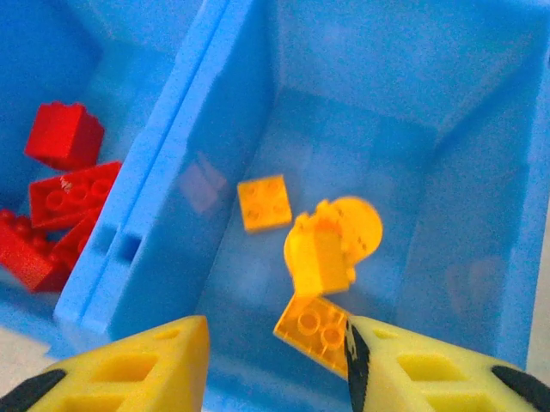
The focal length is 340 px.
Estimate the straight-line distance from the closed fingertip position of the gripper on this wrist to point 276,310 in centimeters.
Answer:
13.7

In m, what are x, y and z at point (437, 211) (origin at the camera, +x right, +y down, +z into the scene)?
(0.103, 0.003, 0.207)

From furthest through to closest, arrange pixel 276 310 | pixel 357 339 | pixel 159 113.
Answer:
pixel 276 310, pixel 159 113, pixel 357 339

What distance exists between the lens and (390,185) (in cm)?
24.4

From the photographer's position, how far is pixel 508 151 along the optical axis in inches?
5.87

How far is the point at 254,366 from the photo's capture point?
217 millimetres

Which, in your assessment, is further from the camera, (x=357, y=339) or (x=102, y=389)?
(x=357, y=339)

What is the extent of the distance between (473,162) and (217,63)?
14.2cm

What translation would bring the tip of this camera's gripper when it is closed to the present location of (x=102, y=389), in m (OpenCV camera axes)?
(-0.031, -0.003, -0.035)

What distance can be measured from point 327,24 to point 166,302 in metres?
0.18

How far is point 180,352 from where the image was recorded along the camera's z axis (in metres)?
0.07

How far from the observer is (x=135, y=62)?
27.8cm

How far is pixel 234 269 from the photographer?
9.18 inches

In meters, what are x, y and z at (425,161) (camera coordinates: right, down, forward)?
(0.114, -0.033, 0.247)

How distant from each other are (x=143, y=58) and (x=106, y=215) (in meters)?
0.20

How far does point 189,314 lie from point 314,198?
116mm

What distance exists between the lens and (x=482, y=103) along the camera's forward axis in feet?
0.63

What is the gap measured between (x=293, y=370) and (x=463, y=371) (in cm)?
17.1

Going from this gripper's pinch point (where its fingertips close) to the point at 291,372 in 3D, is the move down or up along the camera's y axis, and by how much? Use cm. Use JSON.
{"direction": "down", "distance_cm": 7.1}

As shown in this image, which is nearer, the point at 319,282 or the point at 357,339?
the point at 357,339

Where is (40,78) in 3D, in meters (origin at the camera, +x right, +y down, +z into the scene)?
(-0.161, -0.090, 0.234)

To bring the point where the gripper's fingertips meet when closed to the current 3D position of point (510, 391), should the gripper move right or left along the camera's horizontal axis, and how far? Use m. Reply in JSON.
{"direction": "right", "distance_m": 0.039}

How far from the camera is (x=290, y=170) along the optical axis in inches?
9.85

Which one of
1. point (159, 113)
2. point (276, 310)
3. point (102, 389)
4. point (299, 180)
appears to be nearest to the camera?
point (102, 389)

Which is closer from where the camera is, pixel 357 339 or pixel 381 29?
pixel 357 339

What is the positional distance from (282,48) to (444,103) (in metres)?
0.11

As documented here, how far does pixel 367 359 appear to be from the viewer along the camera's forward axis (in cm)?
7.3
